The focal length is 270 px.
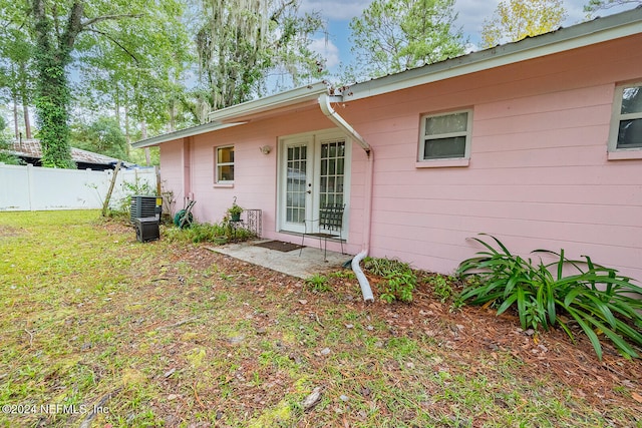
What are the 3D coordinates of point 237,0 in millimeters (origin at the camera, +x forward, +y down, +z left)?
(8898, -6937, 2719)

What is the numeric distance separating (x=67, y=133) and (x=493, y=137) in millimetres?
14920

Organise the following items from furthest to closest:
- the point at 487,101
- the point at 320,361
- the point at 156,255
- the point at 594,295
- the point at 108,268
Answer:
1. the point at 156,255
2. the point at 108,268
3. the point at 487,101
4. the point at 594,295
5. the point at 320,361

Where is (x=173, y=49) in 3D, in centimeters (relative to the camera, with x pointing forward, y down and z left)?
(1260, -756, 680)

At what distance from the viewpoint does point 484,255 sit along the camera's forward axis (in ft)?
10.8

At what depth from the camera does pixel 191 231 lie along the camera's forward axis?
5.86 metres

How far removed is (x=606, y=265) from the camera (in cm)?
266

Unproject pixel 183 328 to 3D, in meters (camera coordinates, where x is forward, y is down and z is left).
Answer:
(2.31, 0.97, 1.16)

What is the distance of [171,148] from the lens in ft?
26.8

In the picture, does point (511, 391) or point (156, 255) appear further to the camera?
point (156, 255)

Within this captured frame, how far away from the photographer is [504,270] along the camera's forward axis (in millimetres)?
2936

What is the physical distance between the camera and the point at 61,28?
36.1 ft

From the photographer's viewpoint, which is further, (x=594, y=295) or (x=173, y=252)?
(x=173, y=252)

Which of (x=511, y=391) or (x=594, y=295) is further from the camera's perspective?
(x=594, y=295)

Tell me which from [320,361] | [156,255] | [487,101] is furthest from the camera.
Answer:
[156,255]

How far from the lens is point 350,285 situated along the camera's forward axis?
10.6 ft

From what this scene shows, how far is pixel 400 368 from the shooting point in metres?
1.86

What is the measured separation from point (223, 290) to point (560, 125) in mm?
4001

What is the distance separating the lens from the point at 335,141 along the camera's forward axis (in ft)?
15.6

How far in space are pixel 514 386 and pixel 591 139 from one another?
2.49 metres

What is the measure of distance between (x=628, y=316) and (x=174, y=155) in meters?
9.32

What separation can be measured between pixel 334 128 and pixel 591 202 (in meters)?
3.38

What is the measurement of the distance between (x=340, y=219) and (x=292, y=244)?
1307 millimetres
